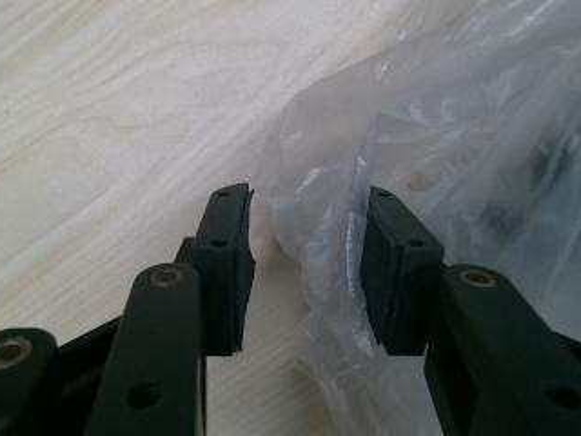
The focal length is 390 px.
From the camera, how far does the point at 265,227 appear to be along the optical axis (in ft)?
0.345

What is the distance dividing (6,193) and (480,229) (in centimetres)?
15.0

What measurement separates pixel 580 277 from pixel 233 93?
0.111 metres

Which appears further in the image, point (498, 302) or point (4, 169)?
point (4, 169)

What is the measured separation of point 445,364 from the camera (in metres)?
0.073

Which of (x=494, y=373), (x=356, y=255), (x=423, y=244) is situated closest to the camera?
(x=494, y=373)

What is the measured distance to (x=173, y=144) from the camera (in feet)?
0.408

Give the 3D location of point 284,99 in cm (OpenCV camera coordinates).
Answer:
(-0.2, -3.7, 12.1)

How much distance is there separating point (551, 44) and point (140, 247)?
13.1 centimetres

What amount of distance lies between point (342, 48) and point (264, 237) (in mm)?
64

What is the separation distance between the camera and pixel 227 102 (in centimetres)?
12.4

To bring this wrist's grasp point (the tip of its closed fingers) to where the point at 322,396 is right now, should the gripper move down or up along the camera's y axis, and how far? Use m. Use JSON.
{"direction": "down", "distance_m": 0.041}

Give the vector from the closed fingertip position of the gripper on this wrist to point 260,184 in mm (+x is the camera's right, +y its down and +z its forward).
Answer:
(-13, -16, -7)

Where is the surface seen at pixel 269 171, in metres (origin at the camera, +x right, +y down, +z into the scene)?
(-0.006, -0.013, 0.106)

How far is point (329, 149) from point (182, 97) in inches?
2.07

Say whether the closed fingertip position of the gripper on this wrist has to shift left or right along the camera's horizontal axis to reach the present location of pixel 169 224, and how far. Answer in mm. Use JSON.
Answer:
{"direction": "left", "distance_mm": 43}

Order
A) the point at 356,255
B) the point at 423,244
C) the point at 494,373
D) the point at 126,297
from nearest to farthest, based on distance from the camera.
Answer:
the point at 494,373, the point at 423,244, the point at 356,255, the point at 126,297

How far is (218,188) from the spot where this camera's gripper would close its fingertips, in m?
0.033

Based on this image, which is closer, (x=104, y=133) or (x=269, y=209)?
(x=269, y=209)

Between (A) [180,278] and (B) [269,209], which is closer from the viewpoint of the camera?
(A) [180,278]

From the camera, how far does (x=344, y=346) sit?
101 millimetres

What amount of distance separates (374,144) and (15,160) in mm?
118

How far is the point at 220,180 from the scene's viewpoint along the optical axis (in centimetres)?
12.3

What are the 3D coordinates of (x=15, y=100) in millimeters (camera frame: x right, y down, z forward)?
(-94, -40, 129)

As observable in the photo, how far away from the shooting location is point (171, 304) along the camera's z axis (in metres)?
0.066

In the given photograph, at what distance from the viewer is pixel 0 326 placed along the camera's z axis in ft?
0.412

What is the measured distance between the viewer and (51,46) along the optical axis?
0.424 ft
